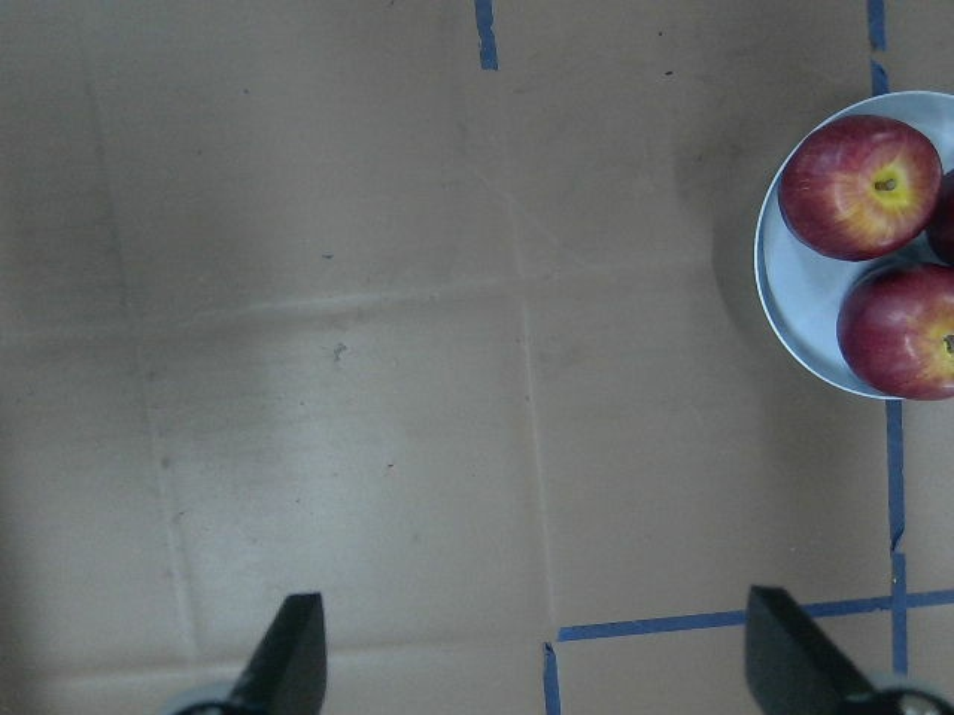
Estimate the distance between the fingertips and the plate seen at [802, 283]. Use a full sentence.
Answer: Distance from the claw tips to the plate seen at [802, 283] is estimated at 13.7 in.
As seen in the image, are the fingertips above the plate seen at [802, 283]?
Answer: No.
